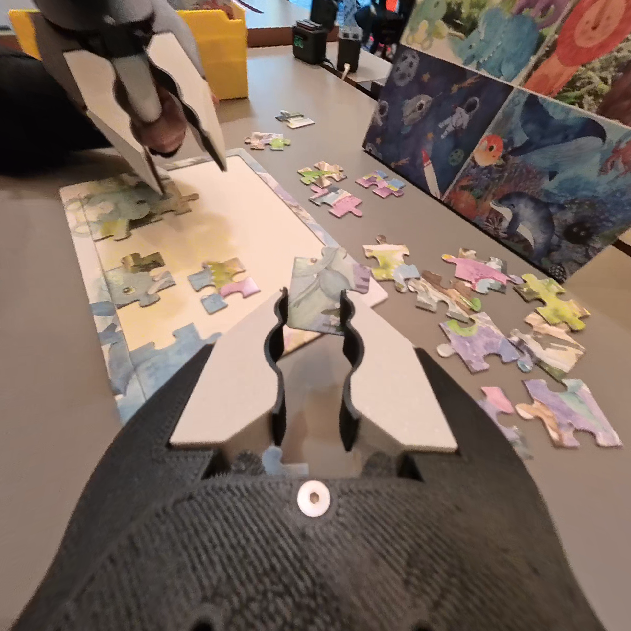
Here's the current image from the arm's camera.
Give me the range from the camera to pixel (252, 127). Answer: approximately 40.1 centimeters
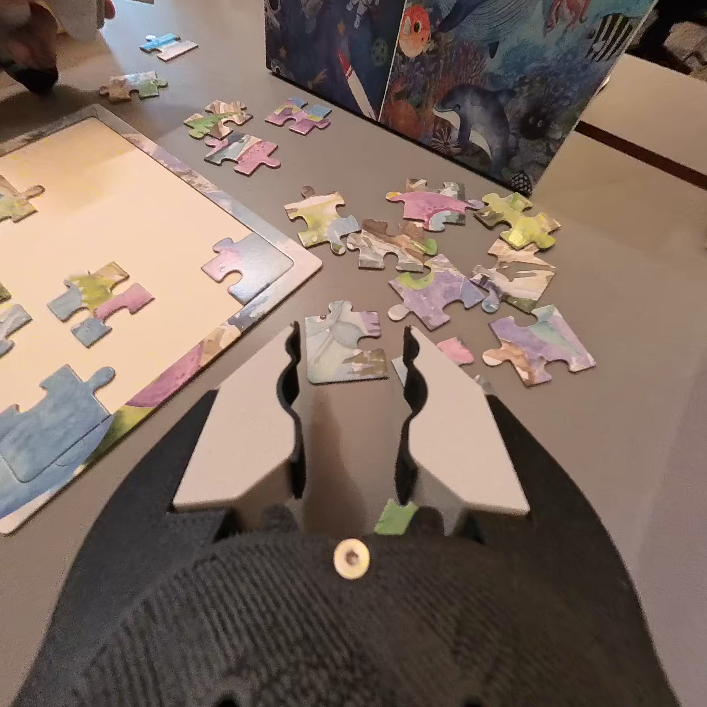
Give me the range from the camera to pixel (255, 106). Answer: approximately 28.9 centimeters
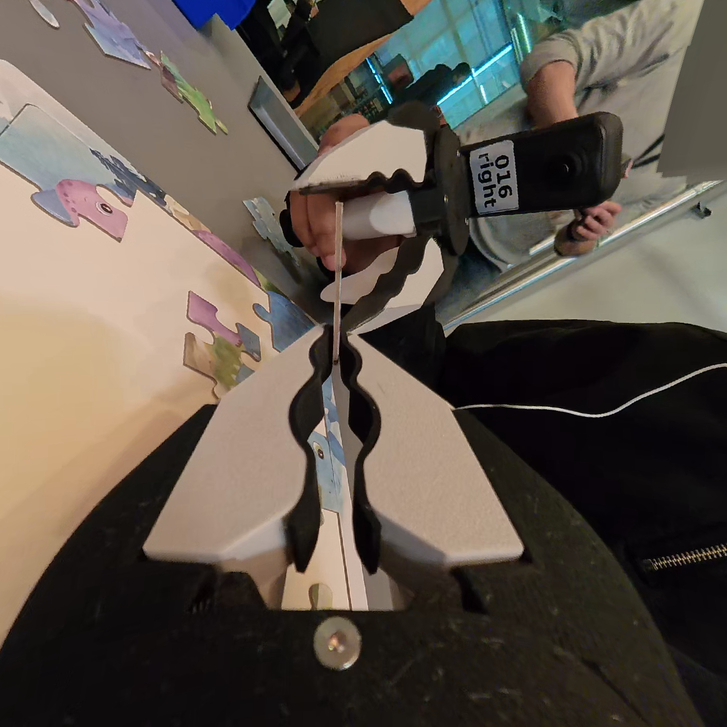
Give me the range from the camera to pixel (436, 96). Answer: approximately 415.6 centimeters
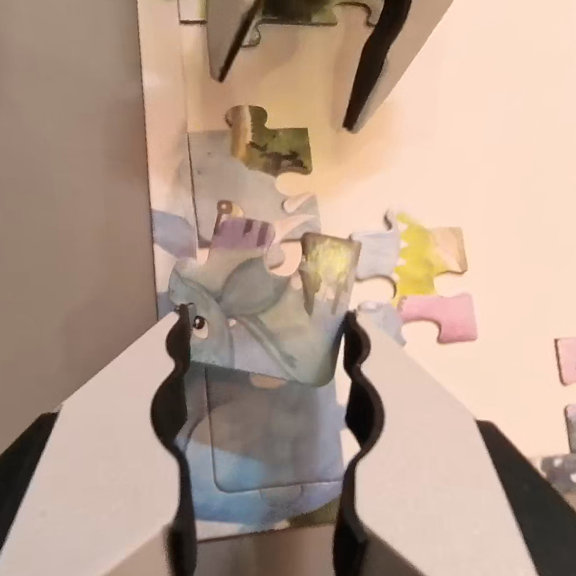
Give me the range from the camera to pixel (482, 123). Answer: approximately 21.9 centimeters
